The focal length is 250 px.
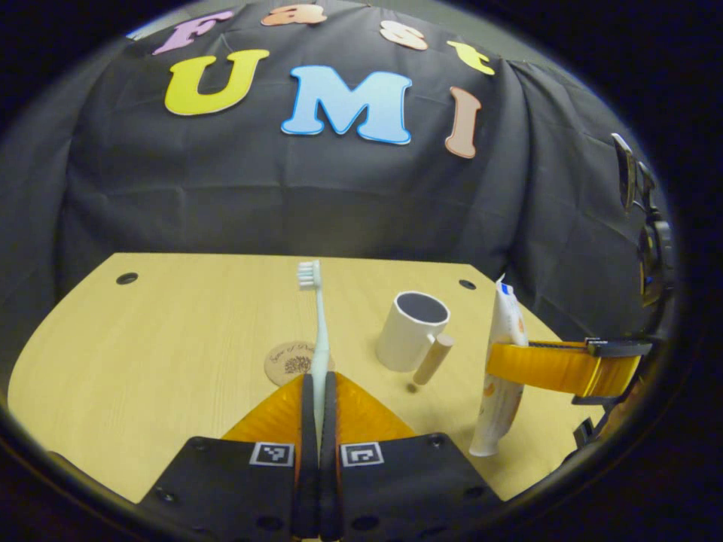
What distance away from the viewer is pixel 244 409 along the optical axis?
226 millimetres

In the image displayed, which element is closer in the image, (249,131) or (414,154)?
(249,131)

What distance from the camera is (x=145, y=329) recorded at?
295 mm

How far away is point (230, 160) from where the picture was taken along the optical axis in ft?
1.93

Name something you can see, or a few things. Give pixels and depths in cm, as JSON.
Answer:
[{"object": "brush", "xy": [323, 351], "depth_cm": 14.9}, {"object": "cup", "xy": [410, 330], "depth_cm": 32.6}, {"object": "coaster", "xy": [289, 362], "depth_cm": 33.1}]

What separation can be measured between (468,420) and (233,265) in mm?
684

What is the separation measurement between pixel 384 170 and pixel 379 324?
0.56 m

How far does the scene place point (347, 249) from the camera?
84.3cm

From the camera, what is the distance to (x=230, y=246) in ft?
2.37

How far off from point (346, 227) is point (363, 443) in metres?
0.78

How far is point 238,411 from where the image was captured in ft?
0.72

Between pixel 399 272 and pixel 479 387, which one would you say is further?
pixel 399 272

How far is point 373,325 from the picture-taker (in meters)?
0.47

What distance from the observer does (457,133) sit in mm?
684

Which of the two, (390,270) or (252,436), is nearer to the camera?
(252,436)

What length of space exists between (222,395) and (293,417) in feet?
0.79

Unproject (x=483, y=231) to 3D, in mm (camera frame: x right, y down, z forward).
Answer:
(527, -189, 923)

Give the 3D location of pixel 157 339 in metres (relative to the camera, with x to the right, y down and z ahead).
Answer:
(-0.344, 0.134, 0.288)
